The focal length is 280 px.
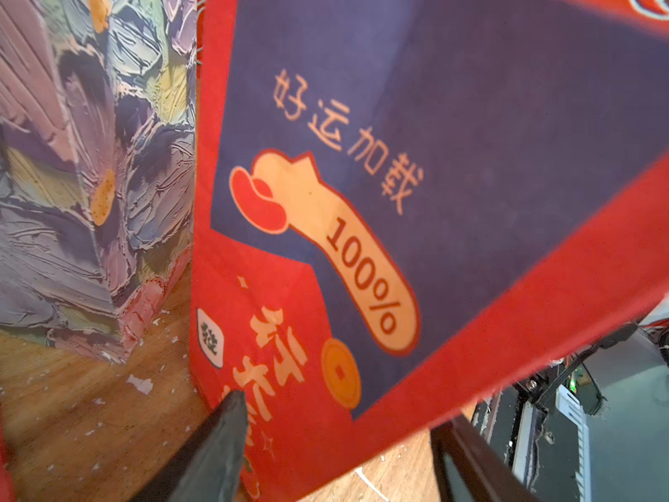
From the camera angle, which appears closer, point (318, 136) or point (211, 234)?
point (318, 136)

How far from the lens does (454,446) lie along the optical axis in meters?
0.068

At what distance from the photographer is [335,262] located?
0.244 feet

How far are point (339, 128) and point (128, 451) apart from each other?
0.240 metres

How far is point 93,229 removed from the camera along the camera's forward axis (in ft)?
0.424

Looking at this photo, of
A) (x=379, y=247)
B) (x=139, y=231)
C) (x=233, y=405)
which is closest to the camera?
(x=379, y=247)

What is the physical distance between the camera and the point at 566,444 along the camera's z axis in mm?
326

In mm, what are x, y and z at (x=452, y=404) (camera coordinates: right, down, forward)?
(26, 31, 62)

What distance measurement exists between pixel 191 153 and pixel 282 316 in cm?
17.2

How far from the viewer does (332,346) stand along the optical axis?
0.084 meters

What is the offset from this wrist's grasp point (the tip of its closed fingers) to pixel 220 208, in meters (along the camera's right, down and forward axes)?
(-0.040, -0.062, 0.001)

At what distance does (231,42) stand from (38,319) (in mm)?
225

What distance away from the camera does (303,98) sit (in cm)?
6.5

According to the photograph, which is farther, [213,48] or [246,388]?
[246,388]

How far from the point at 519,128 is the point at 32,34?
0.427ft

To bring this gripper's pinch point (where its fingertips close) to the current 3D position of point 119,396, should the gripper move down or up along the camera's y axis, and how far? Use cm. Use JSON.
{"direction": "down", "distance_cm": 5.0}

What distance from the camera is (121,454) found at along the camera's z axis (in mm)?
187

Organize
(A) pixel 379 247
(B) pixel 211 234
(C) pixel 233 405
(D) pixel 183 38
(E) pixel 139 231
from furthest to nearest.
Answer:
(E) pixel 139 231 > (D) pixel 183 38 > (B) pixel 211 234 > (C) pixel 233 405 > (A) pixel 379 247

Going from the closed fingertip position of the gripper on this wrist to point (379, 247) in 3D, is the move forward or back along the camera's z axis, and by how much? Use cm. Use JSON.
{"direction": "back", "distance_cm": 3.2}

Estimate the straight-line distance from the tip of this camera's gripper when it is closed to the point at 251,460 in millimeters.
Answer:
85

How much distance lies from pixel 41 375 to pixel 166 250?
0.363 feet

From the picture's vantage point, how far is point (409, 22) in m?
0.050

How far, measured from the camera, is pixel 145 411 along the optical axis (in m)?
0.206

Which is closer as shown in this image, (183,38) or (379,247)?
(379,247)

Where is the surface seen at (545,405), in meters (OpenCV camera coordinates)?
(0.260, 0.178, 0.351)

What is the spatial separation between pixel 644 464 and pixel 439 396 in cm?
50.6

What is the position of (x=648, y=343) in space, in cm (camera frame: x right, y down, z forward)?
(61.7, 17.0, 55.5)
